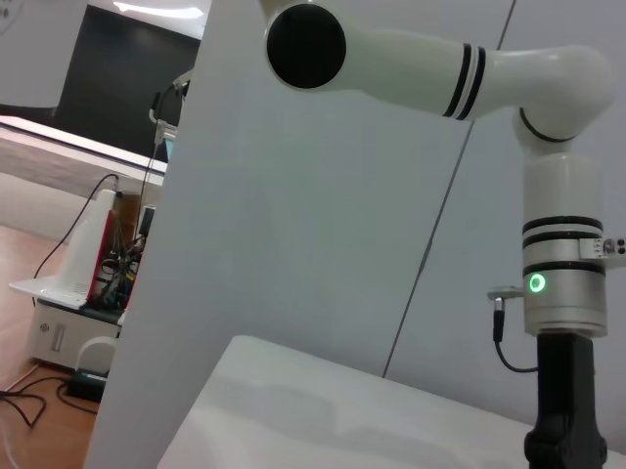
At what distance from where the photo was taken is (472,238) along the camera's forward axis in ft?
2.705

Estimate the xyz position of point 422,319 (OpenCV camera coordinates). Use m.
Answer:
(0.146, 0.117, 0.845)

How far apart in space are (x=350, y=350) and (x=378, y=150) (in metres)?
0.288

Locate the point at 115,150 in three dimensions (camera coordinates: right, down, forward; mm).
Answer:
(-1784, -753, 5224)

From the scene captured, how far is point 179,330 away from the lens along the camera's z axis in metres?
0.861

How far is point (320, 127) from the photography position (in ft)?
2.629

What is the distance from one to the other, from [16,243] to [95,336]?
1.558 m

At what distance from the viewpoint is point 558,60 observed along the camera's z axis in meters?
0.469

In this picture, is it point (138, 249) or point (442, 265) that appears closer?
point (442, 265)

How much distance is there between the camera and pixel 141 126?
5.162 metres

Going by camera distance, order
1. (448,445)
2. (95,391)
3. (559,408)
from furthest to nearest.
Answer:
(95,391)
(448,445)
(559,408)

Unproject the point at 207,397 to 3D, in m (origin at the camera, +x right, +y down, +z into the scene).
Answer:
(-0.110, 0.159, 0.589)

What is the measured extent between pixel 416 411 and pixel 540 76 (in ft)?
1.467

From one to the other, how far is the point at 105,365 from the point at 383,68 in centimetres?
186.0

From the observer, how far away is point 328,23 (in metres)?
0.429

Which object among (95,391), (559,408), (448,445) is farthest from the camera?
(95,391)

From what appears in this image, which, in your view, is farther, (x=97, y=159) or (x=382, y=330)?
(x=97, y=159)

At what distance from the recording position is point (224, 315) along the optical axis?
0.854 metres

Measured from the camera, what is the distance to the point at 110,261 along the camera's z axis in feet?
6.999

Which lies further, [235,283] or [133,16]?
[133,16]

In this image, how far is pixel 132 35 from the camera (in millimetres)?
5070

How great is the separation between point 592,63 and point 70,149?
5511mm

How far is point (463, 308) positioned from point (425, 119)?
0.270 m
